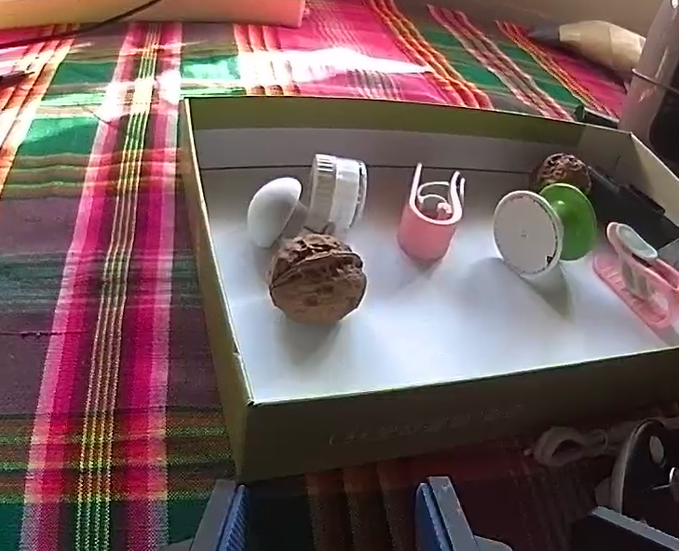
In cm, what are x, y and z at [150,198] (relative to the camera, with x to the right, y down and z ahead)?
(-7.4, -3.2, 21.8)

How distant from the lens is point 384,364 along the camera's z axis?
17.6cm

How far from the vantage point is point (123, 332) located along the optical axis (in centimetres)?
16.8

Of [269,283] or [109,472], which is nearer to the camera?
[109,472]

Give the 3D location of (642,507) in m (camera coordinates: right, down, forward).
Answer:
(0.091, 0.066, 0.144)

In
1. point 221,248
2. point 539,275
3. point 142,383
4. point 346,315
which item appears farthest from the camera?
point 539,275

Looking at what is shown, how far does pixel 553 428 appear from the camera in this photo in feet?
0.540

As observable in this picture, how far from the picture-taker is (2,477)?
126 millimetres

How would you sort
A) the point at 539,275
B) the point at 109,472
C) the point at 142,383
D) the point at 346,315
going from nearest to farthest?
the point at 109,472 < the point at 142,383 < the point at 346,315 < the point at 539,275

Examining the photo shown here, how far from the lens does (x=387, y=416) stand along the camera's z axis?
133 mm

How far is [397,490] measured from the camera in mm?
147

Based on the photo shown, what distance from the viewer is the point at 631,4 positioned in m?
0.590

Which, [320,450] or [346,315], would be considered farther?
[346,315]

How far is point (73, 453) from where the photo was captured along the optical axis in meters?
0.136

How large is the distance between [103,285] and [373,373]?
93 millimetres

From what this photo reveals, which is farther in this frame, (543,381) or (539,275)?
(539,275)

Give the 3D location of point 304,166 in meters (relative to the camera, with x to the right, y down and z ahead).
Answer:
(-0.015, -0.047, 0.245)

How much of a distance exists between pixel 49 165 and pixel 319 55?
0.647 feet

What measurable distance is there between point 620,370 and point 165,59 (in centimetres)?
29.8

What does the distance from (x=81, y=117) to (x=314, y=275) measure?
16.8 centimetres

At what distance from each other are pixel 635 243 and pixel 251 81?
217 millimetres

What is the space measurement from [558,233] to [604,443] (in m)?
0.079

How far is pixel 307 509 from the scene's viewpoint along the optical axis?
5.44 inches
